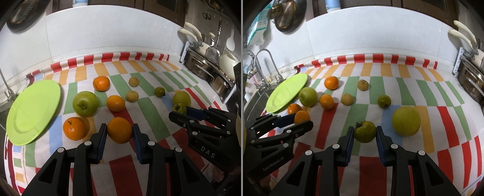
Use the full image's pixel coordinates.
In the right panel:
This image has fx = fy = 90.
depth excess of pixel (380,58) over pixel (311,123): 8.1 inches.
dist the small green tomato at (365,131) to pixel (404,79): 9.1 inches.
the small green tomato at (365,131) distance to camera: 4.0 inches.
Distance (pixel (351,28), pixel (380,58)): 6.9 inches.
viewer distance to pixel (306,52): 13.3 inches.
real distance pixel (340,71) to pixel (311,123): 9.5 inches.
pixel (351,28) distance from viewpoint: 10.4 inches.
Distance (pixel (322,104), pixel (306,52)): 14.1 inches.
